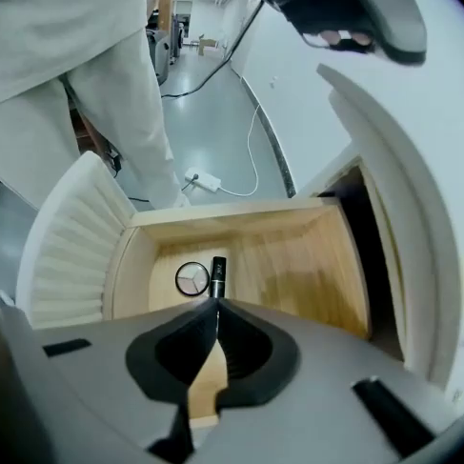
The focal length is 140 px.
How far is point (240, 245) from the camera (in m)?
0.242
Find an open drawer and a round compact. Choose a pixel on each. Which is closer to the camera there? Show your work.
Open drawer: pixel (292, 262), depth: about 24.3 cm
Round compact: pixel (191, 280), depth: about 21.1 cm
Compare the depths: 21.1 < 24.3
Closer: round compact
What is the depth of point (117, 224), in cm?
11.6
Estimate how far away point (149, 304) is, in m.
0.193
